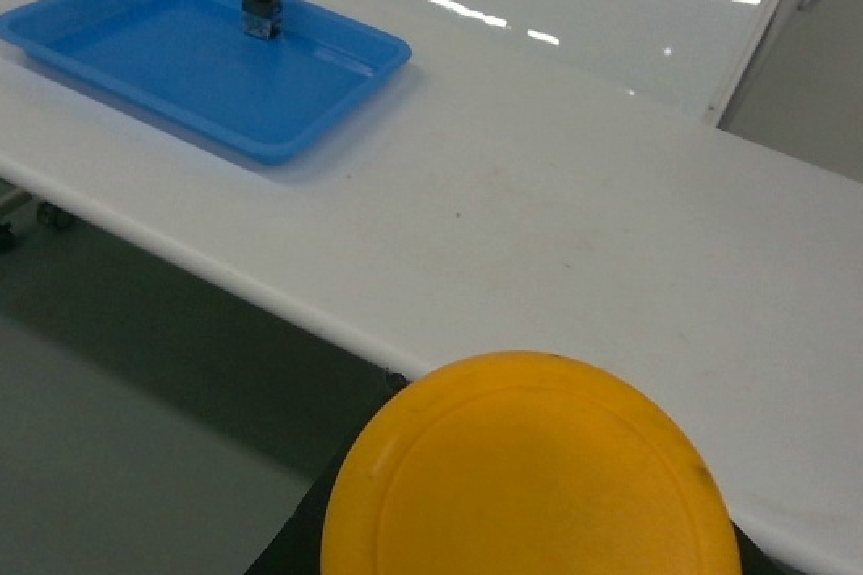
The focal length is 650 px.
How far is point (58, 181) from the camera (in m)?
0.498
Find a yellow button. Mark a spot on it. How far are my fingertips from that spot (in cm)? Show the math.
Where the fingertips would meet: at (485, 402), depth ≈ 10.1 cm
Yellow button: at (532, 504), depth ≈ 6.3 cm
Ahead = object depth − fingertip depth = 6.3 − 10.1 = -3.8 cm
Right of the fingertips ≈ 0.1 cm
Down from the fingertips ≈ 0.1 cm
Distance = √(ahead² + right² + down²) = √((-3.8)² + 0.1² + 0.1²) = 3.8 cm
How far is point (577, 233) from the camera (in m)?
0.570
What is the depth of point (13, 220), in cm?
141.8
